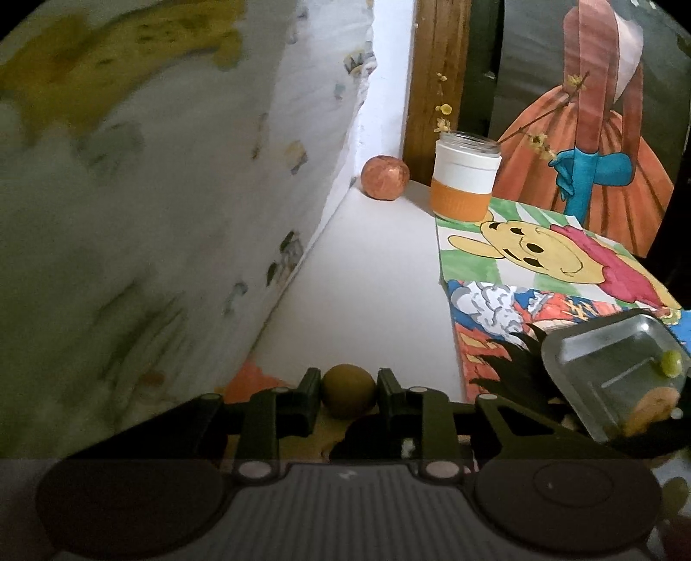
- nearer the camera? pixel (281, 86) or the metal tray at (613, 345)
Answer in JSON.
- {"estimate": "pixel (281, 86)"}
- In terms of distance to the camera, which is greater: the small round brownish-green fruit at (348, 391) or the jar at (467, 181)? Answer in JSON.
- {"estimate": "jar"}
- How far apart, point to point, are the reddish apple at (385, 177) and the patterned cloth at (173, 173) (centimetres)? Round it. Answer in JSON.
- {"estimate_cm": 36}
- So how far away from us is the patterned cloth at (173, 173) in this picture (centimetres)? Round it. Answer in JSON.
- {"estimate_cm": 6}
